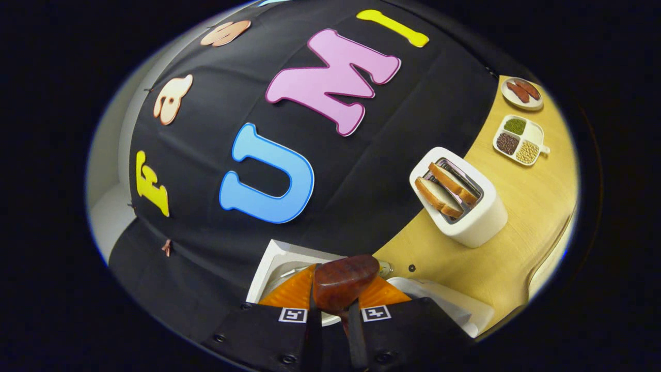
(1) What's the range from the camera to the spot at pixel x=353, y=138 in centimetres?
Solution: 44.9 centimetres.
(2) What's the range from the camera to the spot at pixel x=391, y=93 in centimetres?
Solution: 38.9 centimetres.
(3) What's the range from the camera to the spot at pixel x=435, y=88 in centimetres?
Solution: 36.8 centimetres.
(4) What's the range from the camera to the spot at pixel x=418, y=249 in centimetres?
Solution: 41.7 centimetres.
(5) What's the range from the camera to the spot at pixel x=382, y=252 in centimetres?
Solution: 55.2 centimetres.
